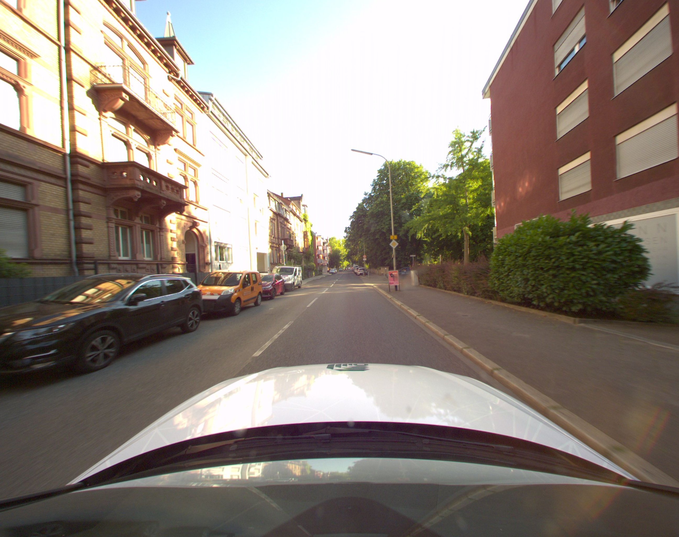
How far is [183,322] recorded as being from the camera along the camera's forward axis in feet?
22.1

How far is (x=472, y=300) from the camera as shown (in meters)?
9.41

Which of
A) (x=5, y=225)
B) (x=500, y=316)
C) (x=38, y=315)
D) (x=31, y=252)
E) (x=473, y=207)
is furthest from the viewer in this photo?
(x=473, y=207)

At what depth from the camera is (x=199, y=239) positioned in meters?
17.5

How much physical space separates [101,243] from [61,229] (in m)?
1.27

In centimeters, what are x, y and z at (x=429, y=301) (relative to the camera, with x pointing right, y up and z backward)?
(341, -138, -1020)

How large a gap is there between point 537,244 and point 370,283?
20.4 metres

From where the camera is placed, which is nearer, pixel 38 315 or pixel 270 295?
pixel 38 315

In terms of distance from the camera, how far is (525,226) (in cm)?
734

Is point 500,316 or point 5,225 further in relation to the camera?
point 5,225

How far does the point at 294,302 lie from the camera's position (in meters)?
11.9

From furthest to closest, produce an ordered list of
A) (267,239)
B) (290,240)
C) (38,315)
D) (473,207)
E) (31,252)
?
(290,240), (267,239), (473,207), (31,252), (38,315)

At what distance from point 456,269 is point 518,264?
4.02 meters

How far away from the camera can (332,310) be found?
374 inches

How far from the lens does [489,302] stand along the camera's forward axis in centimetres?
891

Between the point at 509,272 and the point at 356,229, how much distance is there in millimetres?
35924

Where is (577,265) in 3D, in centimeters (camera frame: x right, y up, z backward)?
(521, 4, -566)

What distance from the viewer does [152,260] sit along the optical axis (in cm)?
1296

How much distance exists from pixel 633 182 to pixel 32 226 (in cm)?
1926

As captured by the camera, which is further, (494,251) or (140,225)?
(140,225)

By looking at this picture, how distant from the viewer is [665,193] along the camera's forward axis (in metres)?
7.17

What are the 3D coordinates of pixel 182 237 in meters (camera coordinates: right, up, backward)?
(-9.86, 1.76, -15.46)

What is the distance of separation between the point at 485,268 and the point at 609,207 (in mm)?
4816
